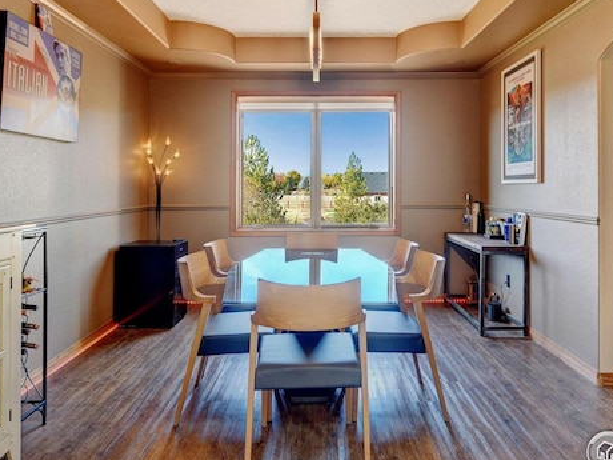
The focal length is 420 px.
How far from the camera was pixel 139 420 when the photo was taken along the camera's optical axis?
2.36 metres

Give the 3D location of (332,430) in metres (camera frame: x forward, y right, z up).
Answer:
(2.23, 0.14, -1.04)

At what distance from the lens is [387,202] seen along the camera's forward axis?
16.1 feet

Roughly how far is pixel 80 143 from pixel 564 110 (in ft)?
12.3

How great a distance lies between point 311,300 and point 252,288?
65 centimetres

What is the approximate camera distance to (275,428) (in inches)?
88.9

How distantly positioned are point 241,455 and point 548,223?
2781mm

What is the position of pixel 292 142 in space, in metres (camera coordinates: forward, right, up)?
(4.92, -0.16, 1.05)

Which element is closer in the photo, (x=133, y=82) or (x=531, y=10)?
(x=531, y=10)

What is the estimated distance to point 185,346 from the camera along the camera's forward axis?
352 centimetres

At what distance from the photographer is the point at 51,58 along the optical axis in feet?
9.33

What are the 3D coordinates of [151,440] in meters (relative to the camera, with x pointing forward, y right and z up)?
(2.18, -0.77, -1.05)

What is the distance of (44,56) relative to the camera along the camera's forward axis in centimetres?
278

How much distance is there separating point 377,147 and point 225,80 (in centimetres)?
191

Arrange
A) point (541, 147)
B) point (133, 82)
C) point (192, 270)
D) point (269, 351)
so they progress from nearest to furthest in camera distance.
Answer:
1. point (269, 351)
2. point (192, 270)
3. point (541, 147)
4. point (133, 82)

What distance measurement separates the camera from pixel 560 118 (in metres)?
3.07

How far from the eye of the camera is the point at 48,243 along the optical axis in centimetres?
299

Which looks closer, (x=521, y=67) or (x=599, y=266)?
(x=599, y=266)

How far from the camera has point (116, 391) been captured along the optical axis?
2746 mm

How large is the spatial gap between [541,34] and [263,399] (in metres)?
3.45

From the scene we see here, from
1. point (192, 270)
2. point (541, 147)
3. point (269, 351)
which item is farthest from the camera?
point (541, 147)

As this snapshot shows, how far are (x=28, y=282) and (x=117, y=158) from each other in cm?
198

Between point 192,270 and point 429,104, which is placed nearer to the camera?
point 192,270
